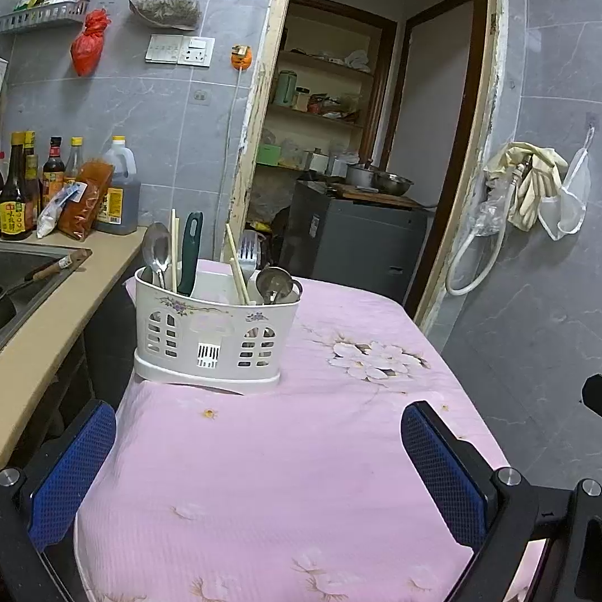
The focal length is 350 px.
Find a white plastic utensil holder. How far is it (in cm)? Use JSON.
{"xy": [203, 339], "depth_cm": 37.6}
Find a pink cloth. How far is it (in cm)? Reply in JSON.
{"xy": [281, 516], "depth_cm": 26.8}
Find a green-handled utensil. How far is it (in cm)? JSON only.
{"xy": [194, 222], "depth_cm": 39.9}
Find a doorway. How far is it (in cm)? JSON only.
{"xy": [414, 114], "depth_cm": 151.7}
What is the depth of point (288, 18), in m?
1.66
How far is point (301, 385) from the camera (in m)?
0.45
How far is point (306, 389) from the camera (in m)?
0.45
